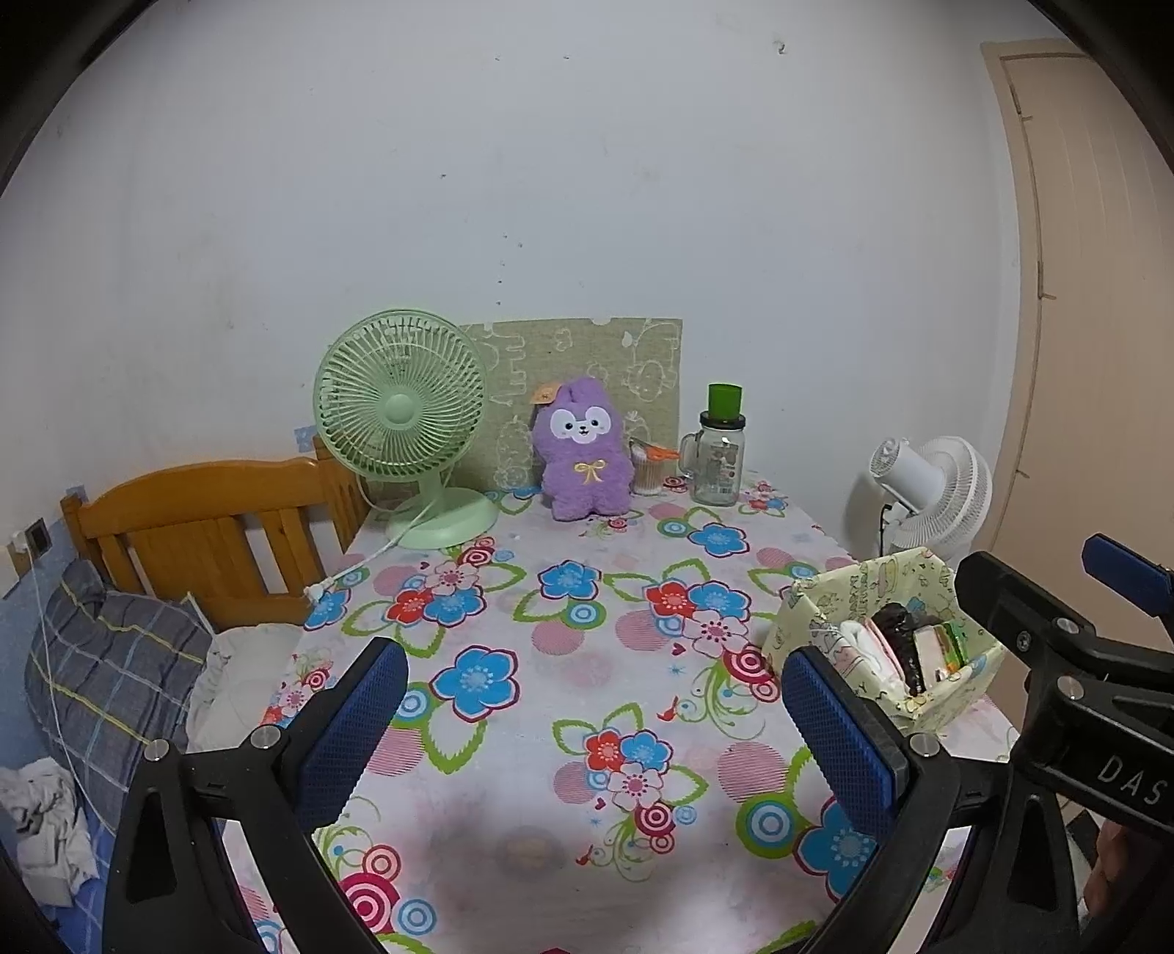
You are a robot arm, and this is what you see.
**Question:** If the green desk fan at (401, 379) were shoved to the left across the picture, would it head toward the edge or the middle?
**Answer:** the edge

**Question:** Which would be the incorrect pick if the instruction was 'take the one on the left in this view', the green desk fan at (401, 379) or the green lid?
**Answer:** the green lid

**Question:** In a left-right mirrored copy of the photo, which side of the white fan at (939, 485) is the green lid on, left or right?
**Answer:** right

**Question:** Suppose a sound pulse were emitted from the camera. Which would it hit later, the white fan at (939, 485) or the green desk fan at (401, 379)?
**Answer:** the white fan

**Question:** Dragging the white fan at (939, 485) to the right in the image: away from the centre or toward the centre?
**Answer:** away from the centre

